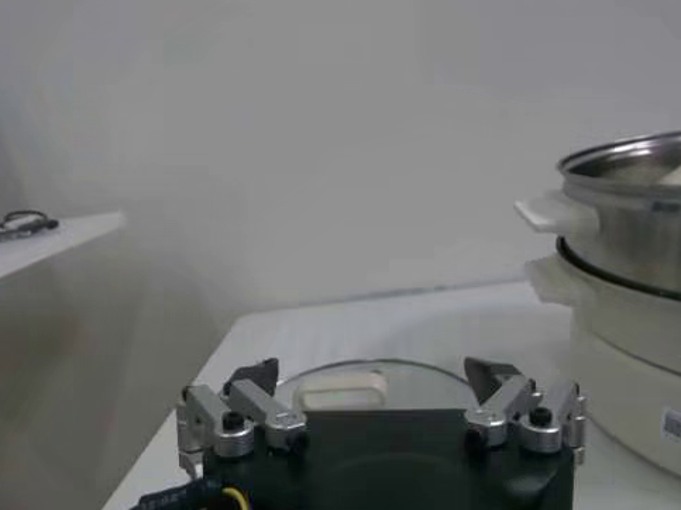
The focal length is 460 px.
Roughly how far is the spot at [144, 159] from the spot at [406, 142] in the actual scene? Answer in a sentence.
The distance is about 40.6 centimetres.

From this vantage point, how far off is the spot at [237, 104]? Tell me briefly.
Somewhere near 69.0 centimetres.

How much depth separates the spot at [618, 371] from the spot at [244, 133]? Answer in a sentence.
It's 35.8 centimetres deeper.

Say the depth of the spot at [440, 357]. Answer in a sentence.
The depth is 54.3 centimetres.

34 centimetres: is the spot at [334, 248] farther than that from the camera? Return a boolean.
True

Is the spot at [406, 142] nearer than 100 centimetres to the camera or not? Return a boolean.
True

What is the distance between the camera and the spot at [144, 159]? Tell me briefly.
72.7 centimetres from the camera.

